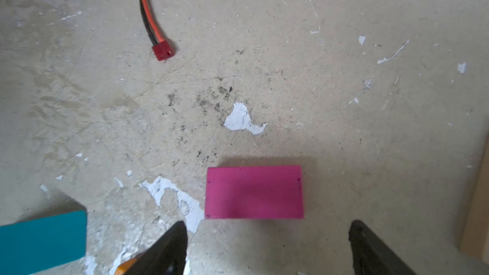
To place a caption next to the teal block near (36,245) outside the gap between the teal block near (36,245) and the gripper, should it sit to the left or right of the teal block near (36,245)?
[A] right
[B] left
B
Sliding the teal block near (36,245) straight sideways in the image until it meets the magenta block near (254,192), which direction would it travel: right or left?
[A] right
[B] left
A
To crop the magenta block near (254,192) out of the photo while keeping the teal block near (36,245), which edge should you trim from: top or bottom?
[A] top
[B] bottom
A
